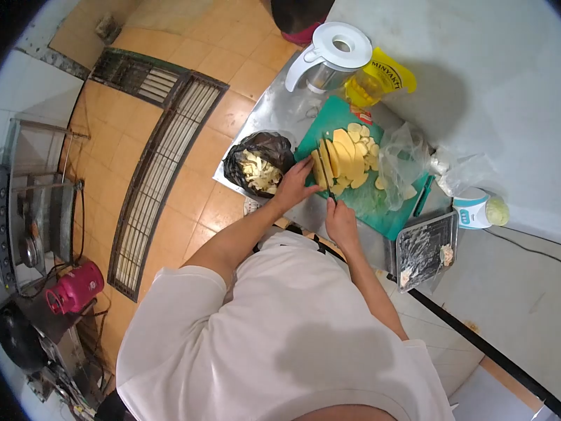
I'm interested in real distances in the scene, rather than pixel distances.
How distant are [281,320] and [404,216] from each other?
0.634m

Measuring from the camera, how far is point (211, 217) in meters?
1.457

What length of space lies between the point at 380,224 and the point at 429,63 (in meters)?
0.517

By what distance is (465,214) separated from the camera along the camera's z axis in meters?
0.636

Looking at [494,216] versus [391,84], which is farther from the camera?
[494,216]

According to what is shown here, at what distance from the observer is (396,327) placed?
368mm

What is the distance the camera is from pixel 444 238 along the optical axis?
714 millimetres

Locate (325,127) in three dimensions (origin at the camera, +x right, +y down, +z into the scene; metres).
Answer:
(0.131, -0.249, 0.605)

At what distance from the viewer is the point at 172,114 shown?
1334mm

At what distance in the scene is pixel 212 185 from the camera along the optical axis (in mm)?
1411

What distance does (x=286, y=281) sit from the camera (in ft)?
1.057

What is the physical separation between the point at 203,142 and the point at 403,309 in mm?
2271

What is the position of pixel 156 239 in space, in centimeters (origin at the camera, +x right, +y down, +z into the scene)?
(-90.3, 19.7, 137.8)

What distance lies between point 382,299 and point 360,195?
0.337m

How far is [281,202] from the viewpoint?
540 mm

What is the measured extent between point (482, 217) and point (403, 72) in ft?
2.062

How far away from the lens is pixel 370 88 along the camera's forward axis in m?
0.520

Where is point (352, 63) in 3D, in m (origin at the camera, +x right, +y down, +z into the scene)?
(0.142, -0.310, 0.357)

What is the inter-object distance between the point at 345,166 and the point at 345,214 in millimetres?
178

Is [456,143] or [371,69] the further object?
[456,143]
